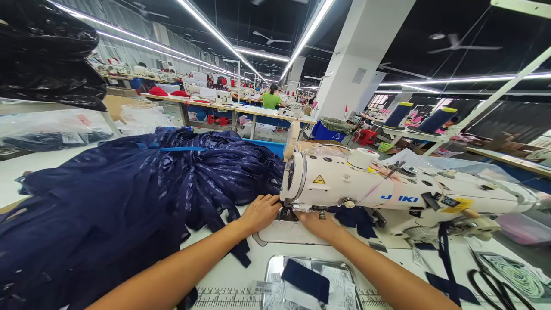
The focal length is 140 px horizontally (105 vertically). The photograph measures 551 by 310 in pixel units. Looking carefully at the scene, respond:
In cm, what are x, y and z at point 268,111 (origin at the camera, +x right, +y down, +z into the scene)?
(-19.1, -81.9, 192.7)

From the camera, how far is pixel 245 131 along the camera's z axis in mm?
2741

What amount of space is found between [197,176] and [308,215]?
0.29 meters

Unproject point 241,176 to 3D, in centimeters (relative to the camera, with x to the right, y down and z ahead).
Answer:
(-10.7, 7.3, 35.6)

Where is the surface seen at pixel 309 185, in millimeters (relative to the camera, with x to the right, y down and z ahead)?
(43, 65, 218)

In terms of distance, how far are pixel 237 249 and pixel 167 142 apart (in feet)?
1.28

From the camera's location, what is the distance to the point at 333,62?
2326 millimetres

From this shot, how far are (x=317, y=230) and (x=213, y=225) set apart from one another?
0.746 ft

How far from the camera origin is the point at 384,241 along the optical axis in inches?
13.78

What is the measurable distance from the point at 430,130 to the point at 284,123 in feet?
6.09

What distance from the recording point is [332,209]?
398 mm

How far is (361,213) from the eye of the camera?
16.30 inches

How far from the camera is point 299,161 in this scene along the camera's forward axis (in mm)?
231

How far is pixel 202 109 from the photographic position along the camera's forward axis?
1834mm

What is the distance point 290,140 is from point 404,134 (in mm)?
545

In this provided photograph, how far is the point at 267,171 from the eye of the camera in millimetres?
451

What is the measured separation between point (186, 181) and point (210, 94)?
1.96 metres

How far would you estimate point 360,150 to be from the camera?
0.823 feet
